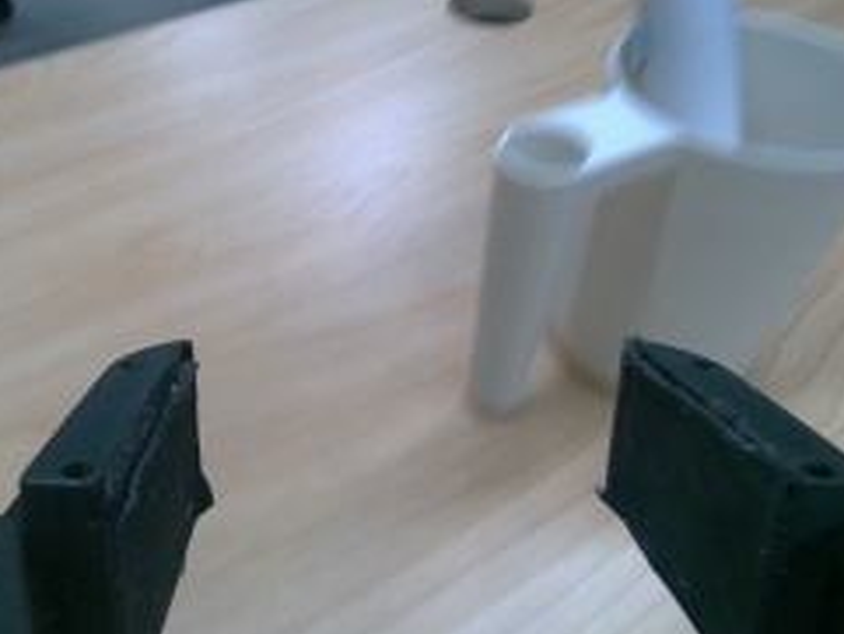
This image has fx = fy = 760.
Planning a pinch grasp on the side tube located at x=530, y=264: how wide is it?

2 cm

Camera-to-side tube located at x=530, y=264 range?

19 cm

